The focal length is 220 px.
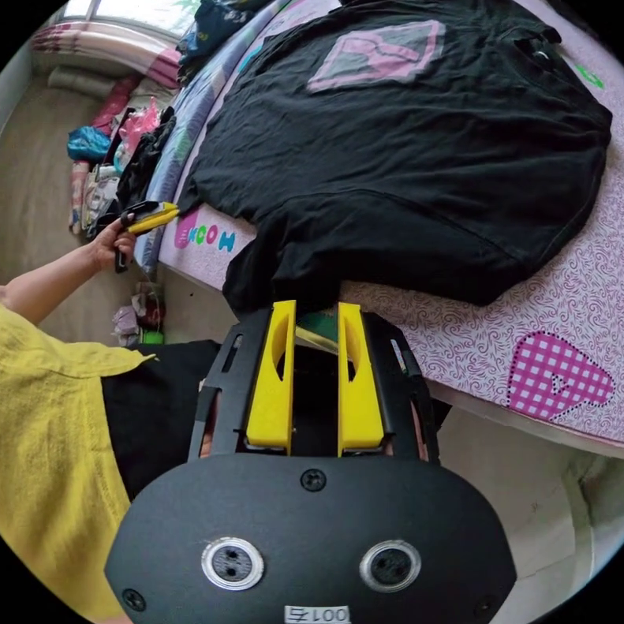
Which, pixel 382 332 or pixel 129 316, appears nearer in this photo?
pixel 382 332

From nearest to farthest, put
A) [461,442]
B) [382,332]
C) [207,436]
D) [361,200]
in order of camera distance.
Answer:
[207,436]
[382,332]
[361,200]
[461,442]

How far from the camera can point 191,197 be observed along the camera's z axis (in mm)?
403

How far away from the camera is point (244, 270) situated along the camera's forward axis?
0.678 feet

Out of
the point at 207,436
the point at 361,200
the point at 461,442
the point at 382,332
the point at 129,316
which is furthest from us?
the point at 129,316

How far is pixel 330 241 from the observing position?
153 mm

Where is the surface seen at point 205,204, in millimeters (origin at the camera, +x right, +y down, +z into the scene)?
(-202, -202, 363)

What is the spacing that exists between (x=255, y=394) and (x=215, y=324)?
1465 mm

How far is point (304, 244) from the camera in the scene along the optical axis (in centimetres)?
17.3

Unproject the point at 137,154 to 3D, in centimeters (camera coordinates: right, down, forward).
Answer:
(-75.7, -67.7, 63.0)

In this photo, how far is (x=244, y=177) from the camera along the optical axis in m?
0.28

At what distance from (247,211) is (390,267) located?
0.679 feet

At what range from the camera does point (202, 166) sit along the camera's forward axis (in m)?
0.40

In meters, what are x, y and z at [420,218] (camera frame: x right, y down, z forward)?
(0.072, -0.062, 0.131)

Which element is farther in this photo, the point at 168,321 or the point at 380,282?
the point at 168,321

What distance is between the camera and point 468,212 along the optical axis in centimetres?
11.8

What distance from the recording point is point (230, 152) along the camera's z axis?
0.32 metres

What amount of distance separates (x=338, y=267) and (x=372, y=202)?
0.06 metres

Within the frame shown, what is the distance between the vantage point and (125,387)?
186 mm

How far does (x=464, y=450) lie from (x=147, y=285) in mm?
3019

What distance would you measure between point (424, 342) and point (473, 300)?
0.04m

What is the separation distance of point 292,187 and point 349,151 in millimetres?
72

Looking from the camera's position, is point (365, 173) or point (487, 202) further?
point (365, 173)
